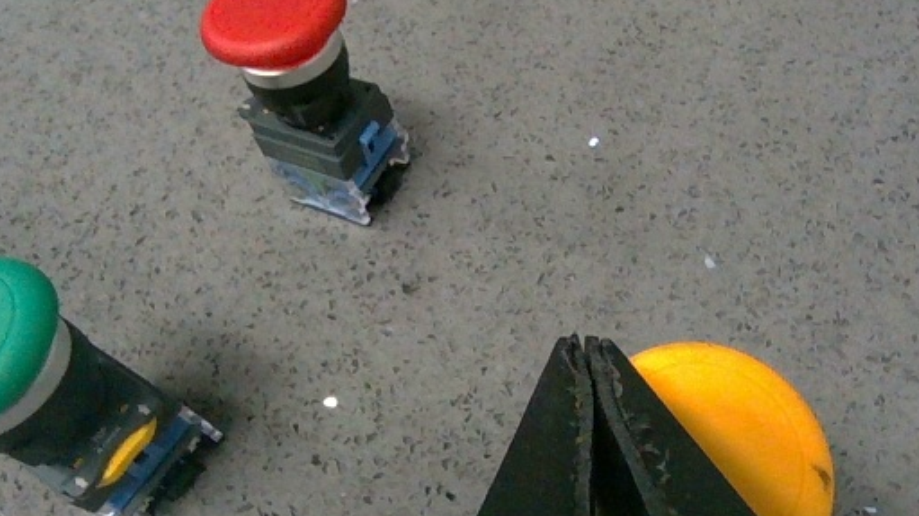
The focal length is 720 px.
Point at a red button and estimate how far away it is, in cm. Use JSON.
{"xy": [277, 11], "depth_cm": 19.2}
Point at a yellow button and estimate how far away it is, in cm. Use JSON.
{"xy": [761, 434], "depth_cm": 11.1}
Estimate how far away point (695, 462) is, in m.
0.074
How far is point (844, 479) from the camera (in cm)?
17.9
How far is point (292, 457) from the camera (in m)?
0.195
